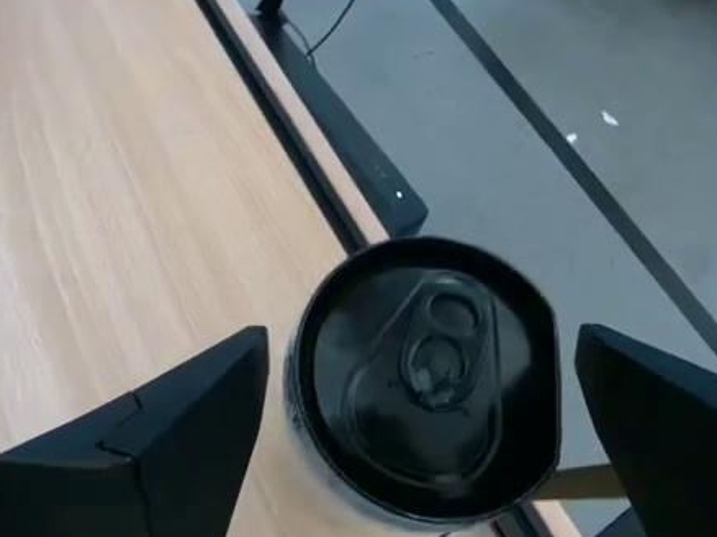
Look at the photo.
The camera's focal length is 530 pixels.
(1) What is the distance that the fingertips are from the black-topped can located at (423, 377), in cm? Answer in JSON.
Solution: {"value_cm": 0.8}
